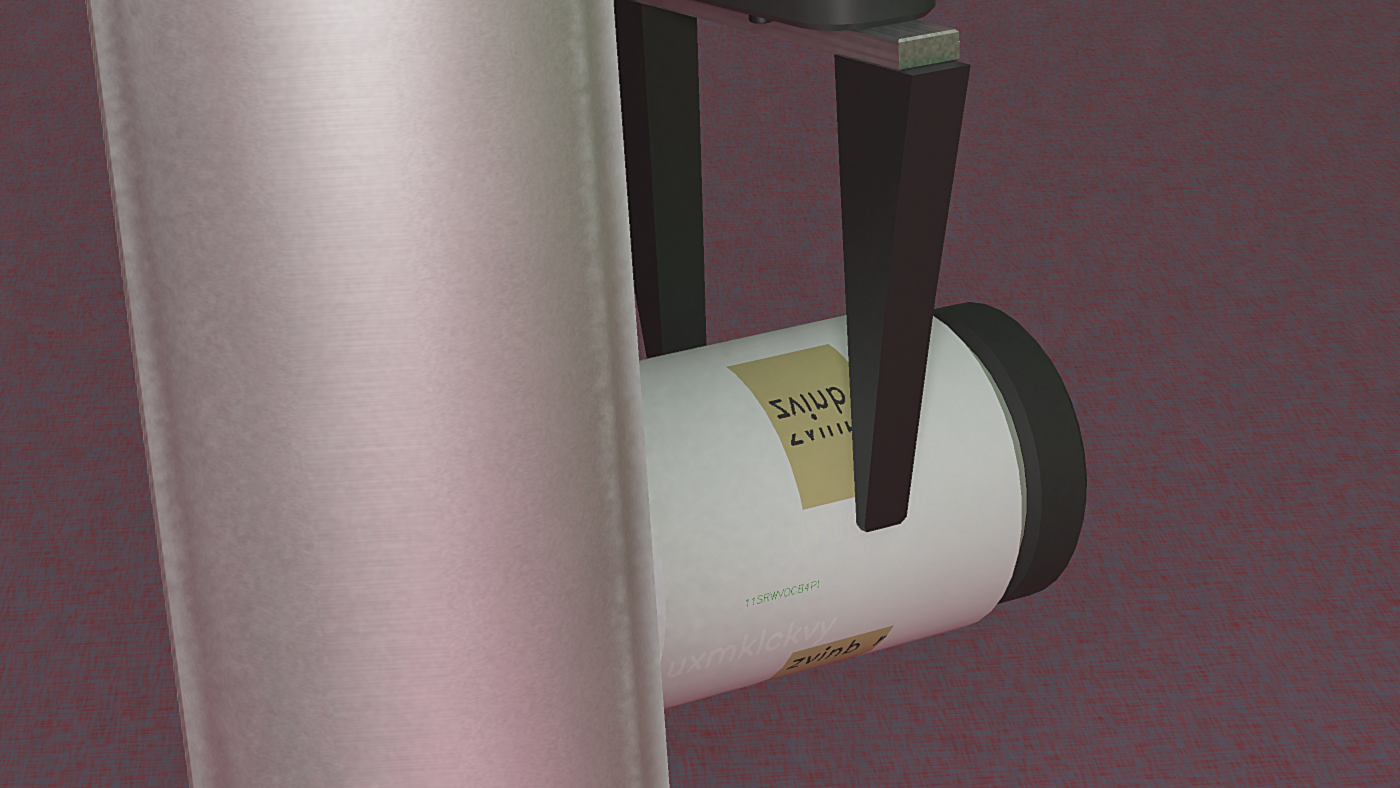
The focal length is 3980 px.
### If I'm looking through this camera, how far away is the point at (762,690)?
159 centimeters

### Compute the norm of the vector from the point at (870,205) to the point at (762,690).
87 centimeters

### Quick one: the point at (781,236) or the point at (599,521), which is farther out from the camera?
the point at (781,236)

### What's the distance to the point at (870,205) from the camera position?
74 centimeters

### Please report the distance between the lens and the point at (846,751).
153 centimeters

### Which object, the point at (387,492) or the point at (88,129), has more distance to the camera?
the point at (88,129)

### Can you estimate how far the point at (599,521) is from the point at (846,751)?
110 centimeters

